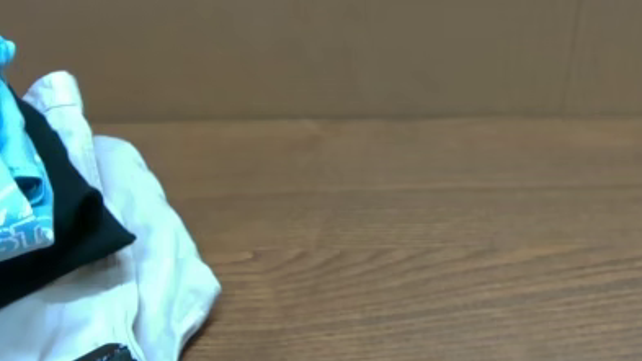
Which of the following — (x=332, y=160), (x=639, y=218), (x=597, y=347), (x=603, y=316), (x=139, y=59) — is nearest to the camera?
(x=597, y=347)

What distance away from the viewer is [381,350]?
0.314 metres

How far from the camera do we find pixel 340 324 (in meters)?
0.336

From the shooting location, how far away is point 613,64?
1.836 ft

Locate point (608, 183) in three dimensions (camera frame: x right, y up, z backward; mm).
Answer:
(263, -3, -455)

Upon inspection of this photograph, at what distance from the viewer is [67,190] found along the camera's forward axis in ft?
0.975

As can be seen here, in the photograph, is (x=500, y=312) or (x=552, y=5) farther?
(x=552, y=5)

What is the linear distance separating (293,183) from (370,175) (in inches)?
2.83

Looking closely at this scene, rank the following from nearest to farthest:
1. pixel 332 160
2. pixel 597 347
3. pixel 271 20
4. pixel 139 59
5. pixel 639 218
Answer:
pixel 597 347 < pixel 639 218 < pixel 332 160 < pixel 271 20 < pixel 139 59

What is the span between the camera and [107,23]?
607mm

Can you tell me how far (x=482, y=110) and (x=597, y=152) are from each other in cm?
14.3

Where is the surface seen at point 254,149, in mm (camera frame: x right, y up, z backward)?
(-67, 32, -570)

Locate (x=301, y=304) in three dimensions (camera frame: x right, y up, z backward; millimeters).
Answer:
(-12, -82, -356)

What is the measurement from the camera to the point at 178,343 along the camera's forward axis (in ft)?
1.033

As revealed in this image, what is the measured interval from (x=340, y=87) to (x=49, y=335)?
0.401 meters

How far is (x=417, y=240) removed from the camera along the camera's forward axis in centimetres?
40.5

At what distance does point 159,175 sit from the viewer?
53.2 cm

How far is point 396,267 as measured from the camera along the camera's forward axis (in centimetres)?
38.1

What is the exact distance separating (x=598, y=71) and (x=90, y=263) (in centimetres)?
53.5

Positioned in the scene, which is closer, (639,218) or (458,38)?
(639,218)

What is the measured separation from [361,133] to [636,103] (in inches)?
12.83

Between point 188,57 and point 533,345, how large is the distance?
0.476 meters

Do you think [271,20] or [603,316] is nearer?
[603,316]
